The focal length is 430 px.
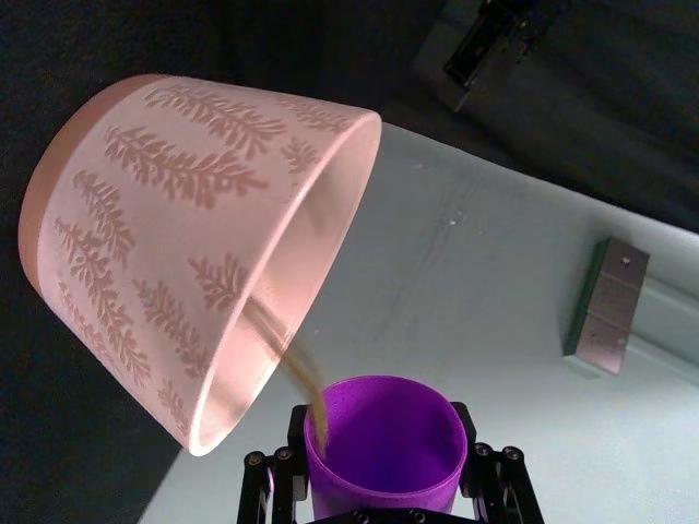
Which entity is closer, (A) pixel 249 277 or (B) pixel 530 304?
(A) pixel 249 277

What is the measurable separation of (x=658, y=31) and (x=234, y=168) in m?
0.81

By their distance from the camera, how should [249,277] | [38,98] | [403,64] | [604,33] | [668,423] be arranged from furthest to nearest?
[668,423]
[604,33]
[403,64]
[38,98]
[249,277]

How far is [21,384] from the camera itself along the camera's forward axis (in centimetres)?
17.3

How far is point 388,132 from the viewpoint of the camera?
928 mm

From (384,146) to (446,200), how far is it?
0.17 m

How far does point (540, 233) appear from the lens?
87.9cm

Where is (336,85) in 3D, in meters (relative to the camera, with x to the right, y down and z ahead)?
(-0.010, -0.146, 0.354)

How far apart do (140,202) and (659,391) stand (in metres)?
0.97

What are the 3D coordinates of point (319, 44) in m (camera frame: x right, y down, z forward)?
(-0.019, -0.144, 0.282)

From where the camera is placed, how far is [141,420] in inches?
12.24

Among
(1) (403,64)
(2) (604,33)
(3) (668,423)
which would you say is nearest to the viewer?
(1) (403,64)

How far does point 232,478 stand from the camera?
0.70 meters

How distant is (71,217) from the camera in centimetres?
11.7

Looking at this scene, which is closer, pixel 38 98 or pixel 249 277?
pixel 249 277

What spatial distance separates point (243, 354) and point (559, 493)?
2.501 ft

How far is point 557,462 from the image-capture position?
2.443 feet

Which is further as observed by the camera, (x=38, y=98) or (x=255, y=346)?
(x=255, y=346)

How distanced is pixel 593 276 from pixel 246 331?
0.83m

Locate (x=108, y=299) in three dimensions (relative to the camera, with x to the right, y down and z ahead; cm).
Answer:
(-6.3, 1.0, 11.2)

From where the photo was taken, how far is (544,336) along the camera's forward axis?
812 mm

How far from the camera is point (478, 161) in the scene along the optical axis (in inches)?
36.27

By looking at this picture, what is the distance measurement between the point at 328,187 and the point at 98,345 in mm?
116
